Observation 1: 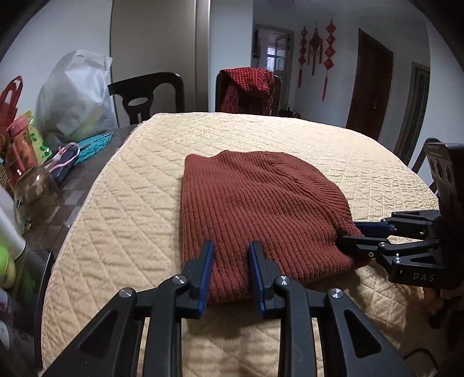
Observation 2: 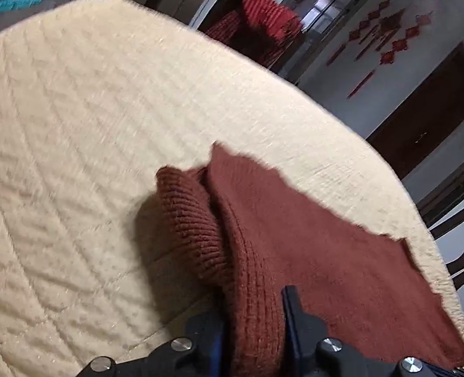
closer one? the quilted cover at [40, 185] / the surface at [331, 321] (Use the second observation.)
Looks like the quilted cover at [40, 185].
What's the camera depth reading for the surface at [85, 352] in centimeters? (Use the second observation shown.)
Somewhere near 8.4 centimeters.
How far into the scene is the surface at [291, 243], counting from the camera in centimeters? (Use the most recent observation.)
It's about 18.0 centimeters away.
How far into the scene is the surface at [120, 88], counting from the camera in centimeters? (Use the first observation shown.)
About 53.8 centimeters from the camera.
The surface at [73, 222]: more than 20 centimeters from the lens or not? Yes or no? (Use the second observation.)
no
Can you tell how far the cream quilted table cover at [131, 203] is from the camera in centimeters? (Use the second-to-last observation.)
Its depth is about 21.4 centimeters.
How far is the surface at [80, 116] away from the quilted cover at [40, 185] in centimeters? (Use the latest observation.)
It's about 7.4 centimeters.
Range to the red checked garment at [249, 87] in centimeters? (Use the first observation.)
The camera is 85.3 centimeters from the red checked garment at [249, 87].
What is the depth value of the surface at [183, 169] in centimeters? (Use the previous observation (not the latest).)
It's 27.8 centimeters away.
